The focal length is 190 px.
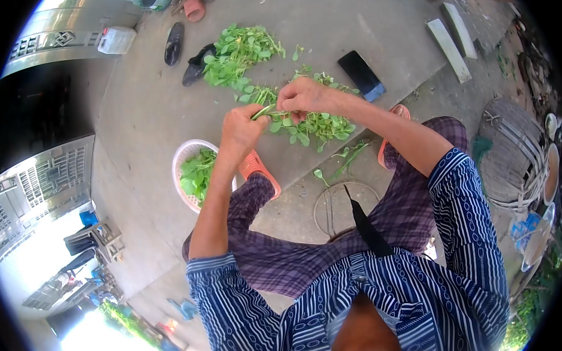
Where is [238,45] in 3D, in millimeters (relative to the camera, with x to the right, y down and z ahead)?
(-134, -412, 502)

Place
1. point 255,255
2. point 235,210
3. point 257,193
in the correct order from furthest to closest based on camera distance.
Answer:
1. point 257,193
2. point 235,210
3. point 255,255

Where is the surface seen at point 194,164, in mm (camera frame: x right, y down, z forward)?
(-309, -39, 642)

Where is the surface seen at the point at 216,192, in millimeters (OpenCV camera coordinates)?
(-92, 25, 266)

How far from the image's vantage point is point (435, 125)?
23.8cm

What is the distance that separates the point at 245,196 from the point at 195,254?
296 mm

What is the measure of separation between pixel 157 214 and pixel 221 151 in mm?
975

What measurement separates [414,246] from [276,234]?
61.1cm

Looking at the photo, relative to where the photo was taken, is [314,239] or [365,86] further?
[314,239]

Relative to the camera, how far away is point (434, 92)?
488 millimetres

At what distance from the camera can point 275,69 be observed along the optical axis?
0.570 m

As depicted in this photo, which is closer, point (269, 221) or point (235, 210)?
point (235, 210)

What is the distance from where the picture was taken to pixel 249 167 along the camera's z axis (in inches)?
25.42

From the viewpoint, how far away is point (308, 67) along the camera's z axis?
1.746 feet

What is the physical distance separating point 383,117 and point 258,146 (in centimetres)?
49.7

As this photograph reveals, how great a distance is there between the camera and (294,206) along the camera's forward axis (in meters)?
0.764

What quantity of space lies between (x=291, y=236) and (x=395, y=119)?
2.289 ft

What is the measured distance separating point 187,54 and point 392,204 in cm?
89.5

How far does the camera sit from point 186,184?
25.47 inches

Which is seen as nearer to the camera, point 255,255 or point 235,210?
point 255,255

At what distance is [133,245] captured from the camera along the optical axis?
3.867 ft

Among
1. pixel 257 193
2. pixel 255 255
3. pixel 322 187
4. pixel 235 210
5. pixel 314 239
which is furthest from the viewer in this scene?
pixel 314 239

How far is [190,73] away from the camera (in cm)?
61.2
